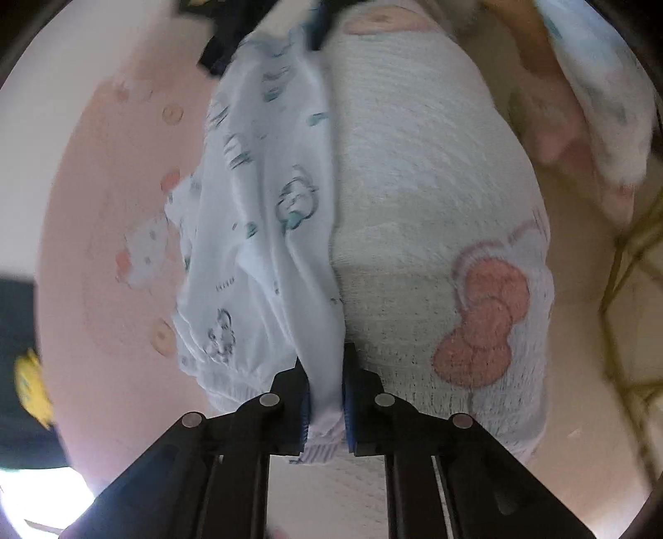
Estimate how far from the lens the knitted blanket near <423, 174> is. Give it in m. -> 0.097 m, roughly.
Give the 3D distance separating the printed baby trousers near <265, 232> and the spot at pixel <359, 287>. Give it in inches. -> Somewhere around 2.0 in.
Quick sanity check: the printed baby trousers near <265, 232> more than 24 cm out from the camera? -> No.
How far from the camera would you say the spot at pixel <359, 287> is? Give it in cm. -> Around 11.4 cm.
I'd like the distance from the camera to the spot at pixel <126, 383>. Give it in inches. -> Maybe 15.1 in.
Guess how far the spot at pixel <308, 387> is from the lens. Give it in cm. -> About 9.6 cm.
